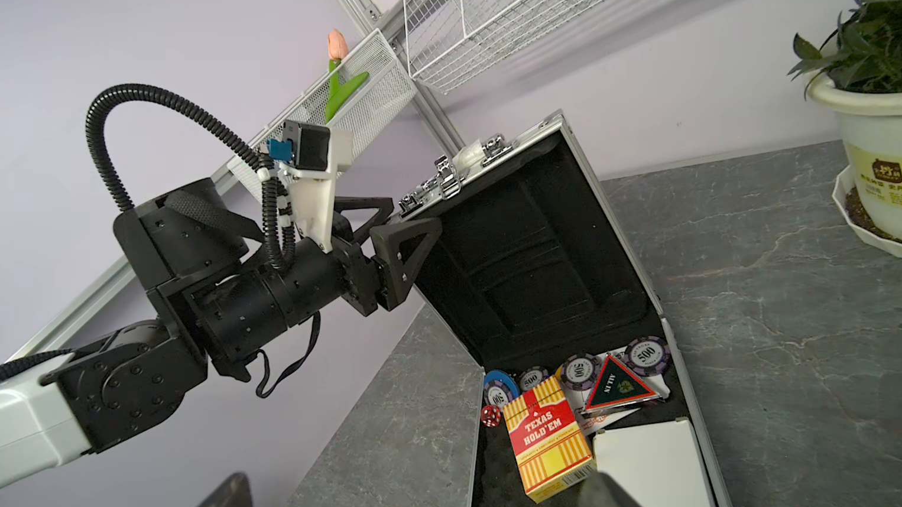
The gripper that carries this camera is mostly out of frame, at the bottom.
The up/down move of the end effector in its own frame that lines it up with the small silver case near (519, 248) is 49 millimeters down.
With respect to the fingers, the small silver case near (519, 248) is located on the right.
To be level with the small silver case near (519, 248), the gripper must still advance 257 millimeters.
